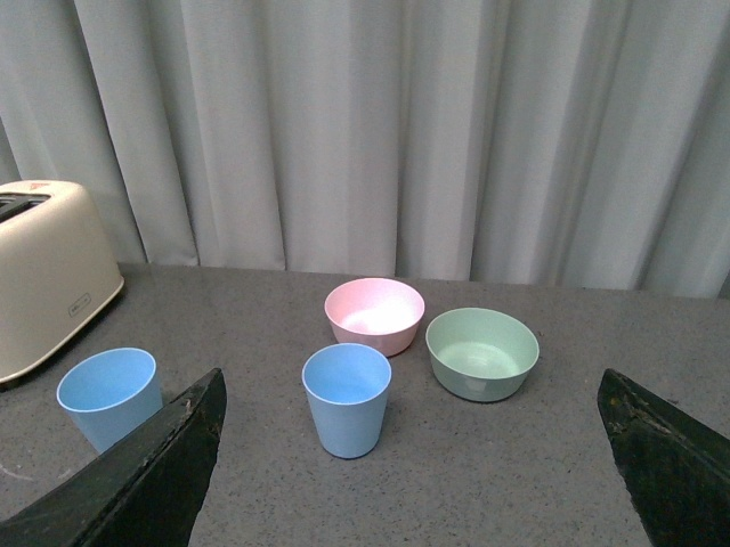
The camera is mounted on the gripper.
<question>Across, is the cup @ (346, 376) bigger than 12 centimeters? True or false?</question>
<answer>False</answer>
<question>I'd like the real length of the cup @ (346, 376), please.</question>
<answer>10.2 centimeters</answer>
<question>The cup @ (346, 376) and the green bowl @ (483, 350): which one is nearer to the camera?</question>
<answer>The cup</answer>
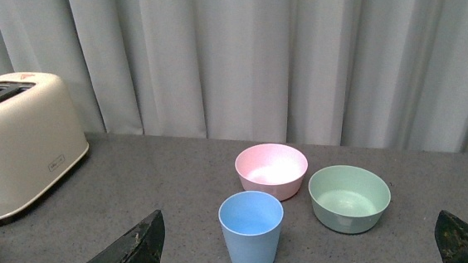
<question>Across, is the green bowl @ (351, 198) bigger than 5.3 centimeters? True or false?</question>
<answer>True</answer>
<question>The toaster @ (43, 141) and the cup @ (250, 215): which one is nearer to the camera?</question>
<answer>The cup</answer>
